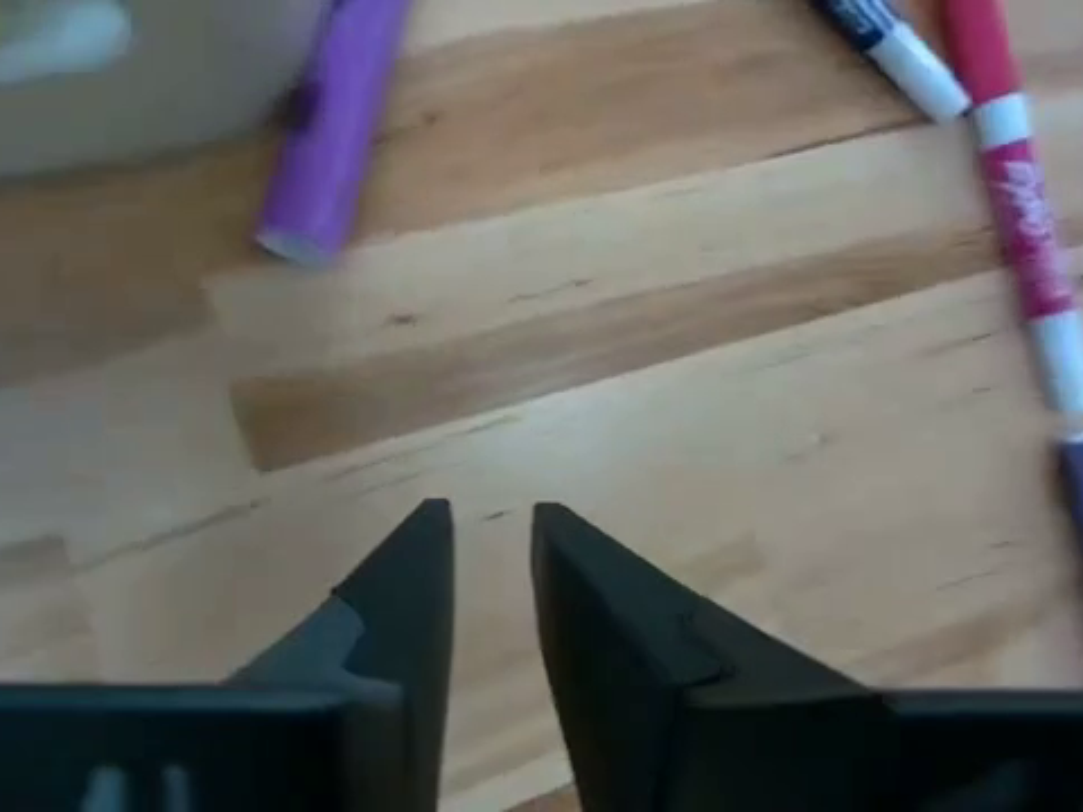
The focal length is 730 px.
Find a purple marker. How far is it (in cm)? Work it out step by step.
Position in the image: (307, 217)
Endpoints: (302, 117), (371, 137)
Span in the image = √((371 − 302)² + (137 − 117)²) = 72 px
Physical span ≈ 1.6 cm
Distance = focal length × physical span ÷ span in the image = 730 × 1.6 ÷ 72 = 16.2 cm
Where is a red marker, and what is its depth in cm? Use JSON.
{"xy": [989, 75], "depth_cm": 19.9}
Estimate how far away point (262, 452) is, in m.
0.160
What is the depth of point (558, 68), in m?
0.178
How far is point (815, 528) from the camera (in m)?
0.191
